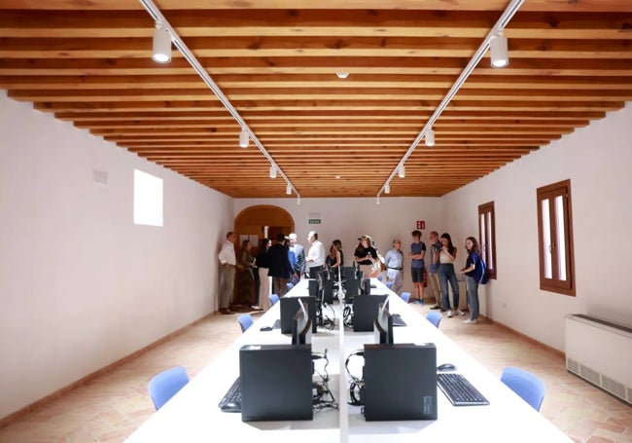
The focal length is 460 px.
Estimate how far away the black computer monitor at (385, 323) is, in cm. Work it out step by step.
Edge pixels: (386, 296), (387, 344)
True span ≈ 23.2 cm
Apparent span = sqrt((387 - 386)^2 + (344 - 296)^2) = 48 px
Depth = focal length * true span / apparent span = 460 * 23.2 / 48 = 222.3 cm
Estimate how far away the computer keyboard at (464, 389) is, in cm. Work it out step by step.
Edge pixels: (437, 373), (489, 404)
True span ≈ 28.7 cm
Apparent span = sqrt((489 - 437)^2 + (404 - 373)^2) = 61 px
Depth = focal length * true span / apparent span = 460 * 28.7 / 61 = 216.4 cm
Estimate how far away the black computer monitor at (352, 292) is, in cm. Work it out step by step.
Edge pixels: (351, 279), (351, 303)
True span ≈ 27.5 cm
Apparent span = 303 - 279 = 24 px
Depth = focal length * true span / apparent span = 460 * 27.5 / 24 = 527.1 cm
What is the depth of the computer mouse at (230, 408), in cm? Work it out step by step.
Edge pixels: (220, 408), (240, 408)
True span ≈ 8.7 cm
Apparent span = 240 - 220 = 20 px
Depth = focal length * true span / apparent span = 460 * 8.7 / 20 = 200.1 cm
